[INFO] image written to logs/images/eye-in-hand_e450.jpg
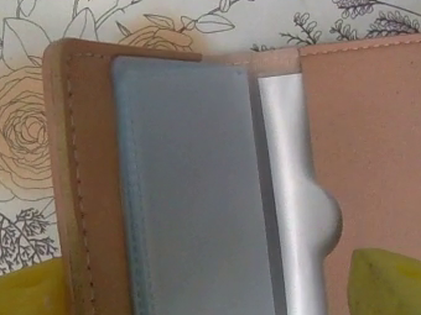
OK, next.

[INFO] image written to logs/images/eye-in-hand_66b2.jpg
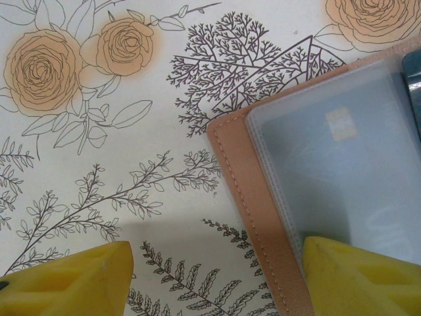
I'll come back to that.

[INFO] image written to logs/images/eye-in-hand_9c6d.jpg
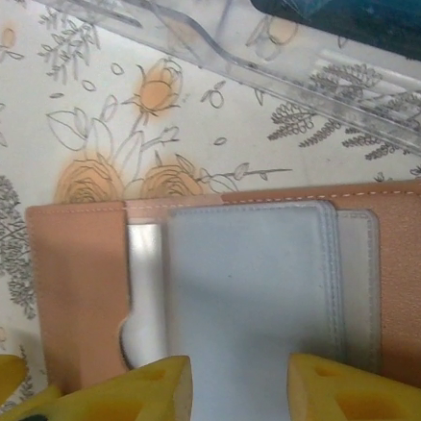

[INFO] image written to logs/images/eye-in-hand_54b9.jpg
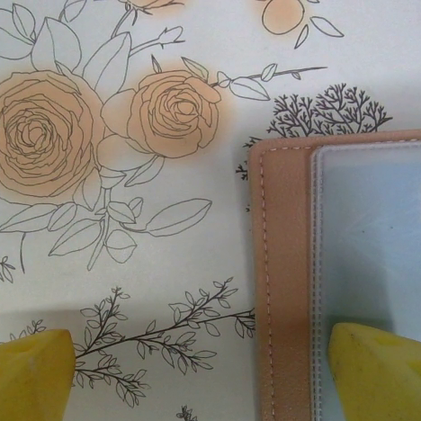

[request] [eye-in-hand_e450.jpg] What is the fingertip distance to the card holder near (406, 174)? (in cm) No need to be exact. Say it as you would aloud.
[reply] Eight centimetres.
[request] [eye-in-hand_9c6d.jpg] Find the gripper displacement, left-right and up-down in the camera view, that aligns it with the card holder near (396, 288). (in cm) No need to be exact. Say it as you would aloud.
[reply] Right: four centimetres / up: two centimetres.
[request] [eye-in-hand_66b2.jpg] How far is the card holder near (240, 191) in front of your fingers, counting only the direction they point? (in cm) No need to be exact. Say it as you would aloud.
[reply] Two centimetres.
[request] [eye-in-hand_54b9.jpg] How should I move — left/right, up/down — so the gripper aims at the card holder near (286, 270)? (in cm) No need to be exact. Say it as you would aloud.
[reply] Right: two centimetres / up: two centimetres.
